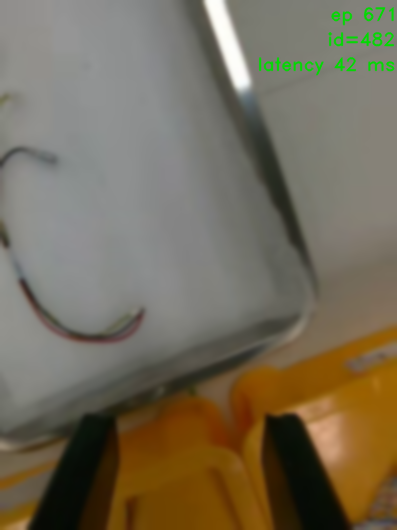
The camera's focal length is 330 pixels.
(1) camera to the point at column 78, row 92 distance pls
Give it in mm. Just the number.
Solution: 211
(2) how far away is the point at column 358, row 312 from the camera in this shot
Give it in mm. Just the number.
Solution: 264
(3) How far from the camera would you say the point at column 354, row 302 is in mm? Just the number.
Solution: 262
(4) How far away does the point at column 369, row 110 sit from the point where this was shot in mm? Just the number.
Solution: 236
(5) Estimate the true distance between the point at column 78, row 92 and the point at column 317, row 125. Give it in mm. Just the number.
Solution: 167
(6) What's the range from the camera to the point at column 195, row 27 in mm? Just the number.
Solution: 211
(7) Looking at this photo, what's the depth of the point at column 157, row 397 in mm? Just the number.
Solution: 222
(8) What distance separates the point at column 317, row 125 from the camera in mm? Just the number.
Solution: 234
